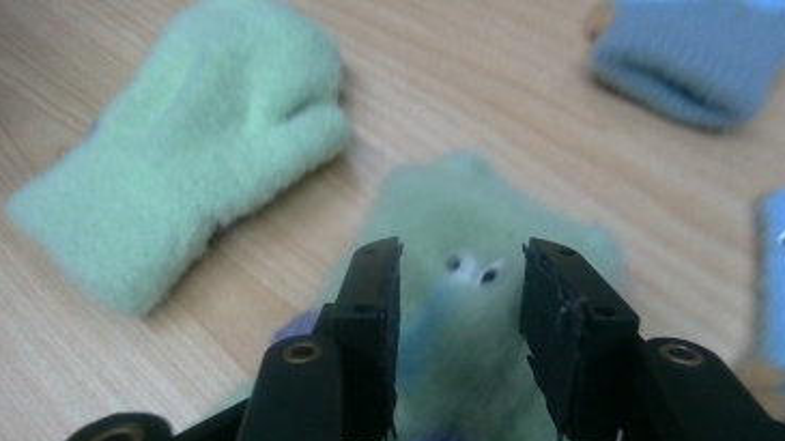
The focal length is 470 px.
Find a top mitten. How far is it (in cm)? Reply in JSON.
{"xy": [224, 121], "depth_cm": 14.6}
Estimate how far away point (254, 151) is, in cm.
14.0
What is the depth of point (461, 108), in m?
0.17
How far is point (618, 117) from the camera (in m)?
0.17
